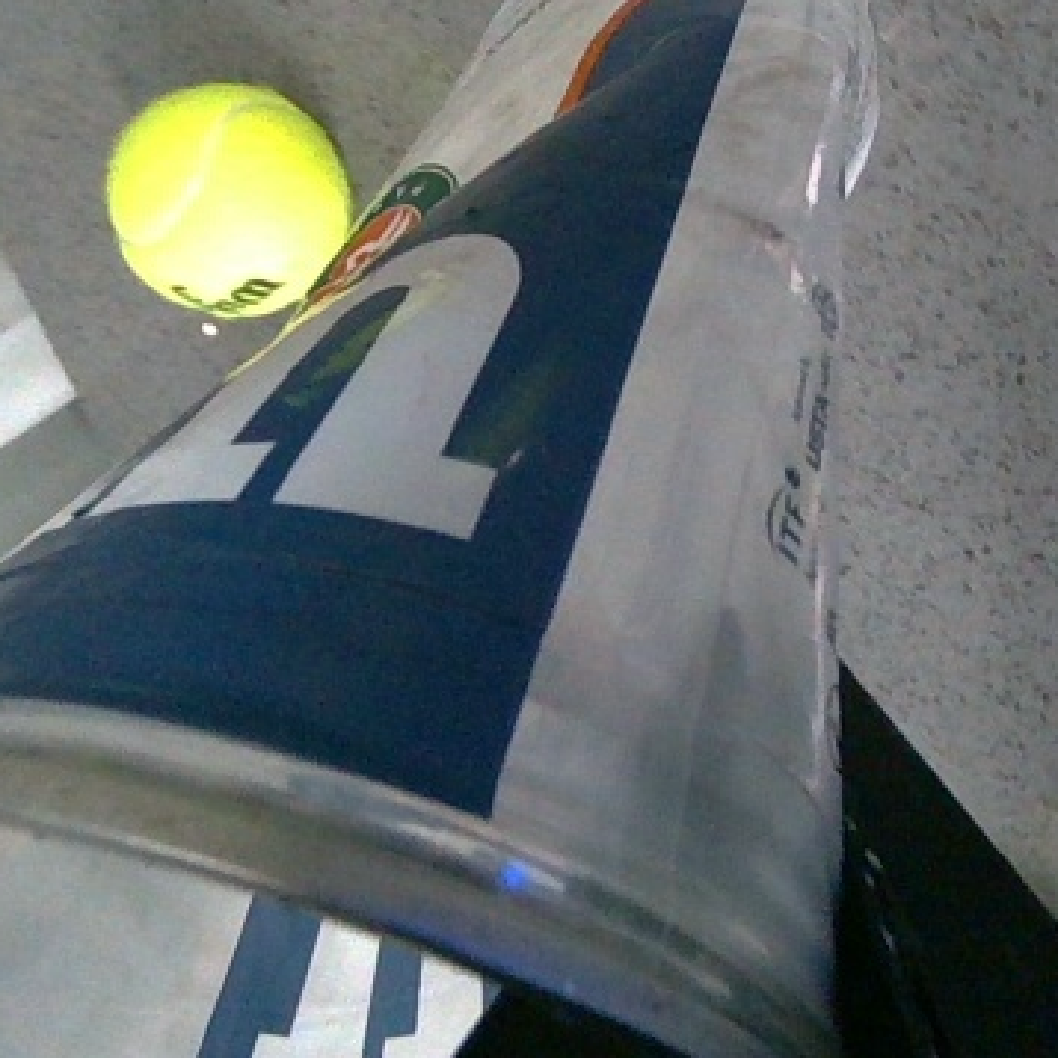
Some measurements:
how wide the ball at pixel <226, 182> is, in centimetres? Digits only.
6.5

